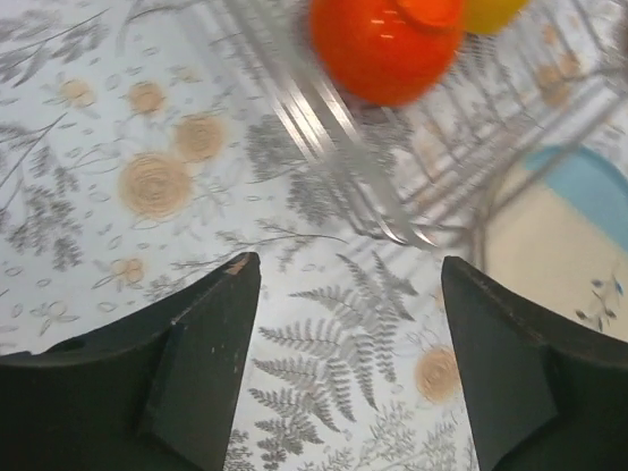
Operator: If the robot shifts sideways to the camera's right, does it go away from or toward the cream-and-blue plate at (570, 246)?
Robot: toward
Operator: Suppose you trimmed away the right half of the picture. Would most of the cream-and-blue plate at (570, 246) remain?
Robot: no
